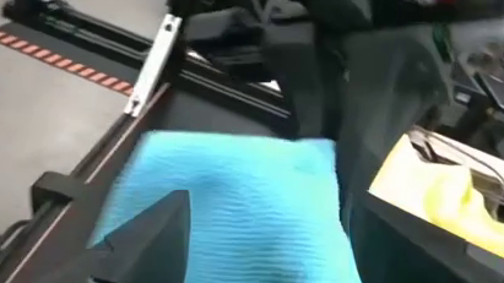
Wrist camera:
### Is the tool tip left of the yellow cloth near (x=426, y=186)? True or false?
true

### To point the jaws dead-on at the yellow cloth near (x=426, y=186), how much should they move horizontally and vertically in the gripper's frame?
18.9 cm to the right, 13.7 cm down

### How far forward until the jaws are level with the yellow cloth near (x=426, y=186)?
approximately 27.6 cm

